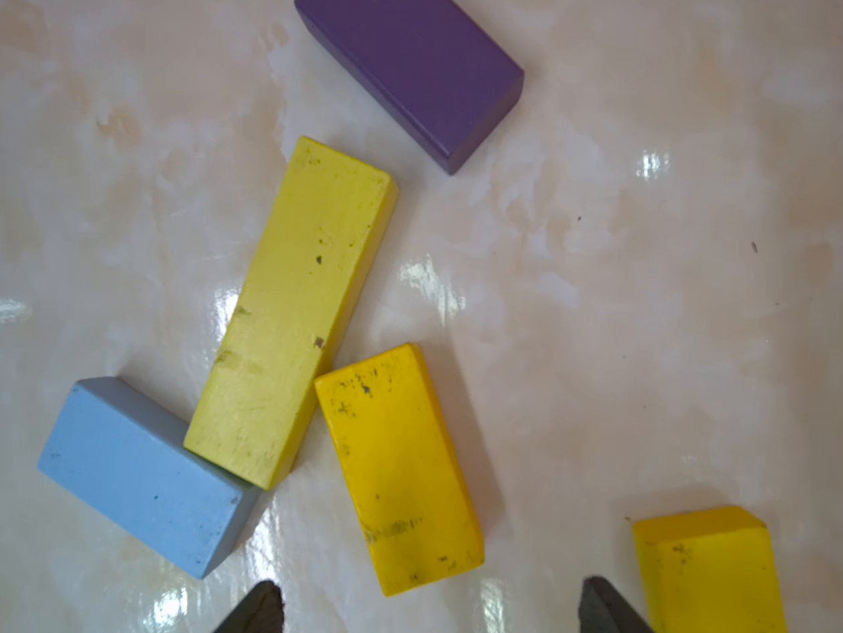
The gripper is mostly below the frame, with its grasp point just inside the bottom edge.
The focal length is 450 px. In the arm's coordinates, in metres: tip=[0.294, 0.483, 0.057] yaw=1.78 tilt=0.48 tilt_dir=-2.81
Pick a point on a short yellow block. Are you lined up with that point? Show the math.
Short yellow block: at (401, 471)
Going straight down, the gripper lands at: (431, 552)
Gap right in the image ≈ -0.009 m
Gap up in the image ≈ 0.021 m
Image right, in the arm's axes = (cos(yaw), sin(yaw)) = (cos(1.78), sin(1.78)) = (-0.208, 0.978)
Image up, in the arm's axes = (-sin(yaw), cos(yaw)) = (-0.978, -0.208)
Move = gap right × image right + gap up × image up = -0.009 × (-0.208, 0.978) + 0.021 × (-0.978, -0.208) = (-0.019, -0.013) m
New position = tip + move = (0.294, 0.483) + (-0.019, -0.013) = (0.275, 0.470) m
Distance to move = √((-0.019)² + (-0.013)²) = 0.023 m
Lined up (within 0.02 m)? 0.023 ≥ 0.02, so no
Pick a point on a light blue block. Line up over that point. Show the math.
Light blue block: at (142, 475)
Going straight down, the gripper lands at: (431, 552)
Gap right in the image ≈ -0.087 m
Gap up in the image ≈ 0.018 m
Image right, in the arm's axes = (cos(yaw), sin(yaw)) = (cos(1.78), sin(1.78)) = (-0.208, 0.978)
Image up, in the arm's axes = (-sin(yaw), cos(yaw)) = (-0.978, -0.208)
Move = gap right × image right + gap up × image up = -0.087 × (-0.208, 0.978) + 0.018 × (-0.978, -0.208) = (0.000, -0.089) m
New position = tip + move = (0.294, 0.483) + (0.000, -0.089) = (0.294, 0.394) m
Distance to move = √(0.000² + (-0.089)²) = 0.089 m
Lined up to begin with (within 0.02 m)? 0.089 ≥ 0.02, so no
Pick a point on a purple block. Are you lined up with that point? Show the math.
Purple block: at (410, 60)
Going straight down, the gripper lands at: (431, 552)
Gap right in the image ≈ -0.007 m
Gap up in the image ≈ 0.127 m
Image right, in the arm's axes = (cos(yaw), sin(yaw)) = (cos(1.78), sin(1.78)) = (-0.208, 0.978)
Image up, in the arm's axes = (-sin(yaw), cos(yaw)) = (-0.978, -0.208)
Move = gap right × image right + gap up × image up = -0.007 × (-0.208, 0.978) + 0.127 × (-0.978, -0.208) = (-0.123, -0.033) m
New position = tip + move = (0.294, 0.483) + (-0.123, -0.033) = (0.171, 0.450) m
Distance to move = √((-0.123)² + (-0.033)²) = 0.127 m
Lined up (within 0.02 m)? 0.127 ≥ 0.02, so no
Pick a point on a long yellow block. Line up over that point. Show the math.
Long yellow block: at (291, 303)
Going straight down, the gripper lands at: (431, 552)
Gap right in the image ≈ -0.040 m
Gap up in the image ≈ 0.065 m
Image right, in the arm's axes = (cos(yaw), sin(yaw)) = (cos(1.78), sin(1.78)) = (-0.208, 0.978)
Image up, in the arm's axes = (-sin(yaw), cos(yaw)) = (-0.978, -0.208)
Move = gap right × image right + gap up × image up = -0.040 × (-0.208, 0.978) + 0.065 × (-0.978, -0.208) = (-0.055, -0.053) m
New position = tip + move = (0.294, 0.483) + (-0.055, -0.053) = (0.239, 0.430) m
Distance to move = √((-0.055)² + (-0.053)²) = 0.076 m
Lined up to begin with (within 0.02 m)? 0.076 ≥ 0.02, so no
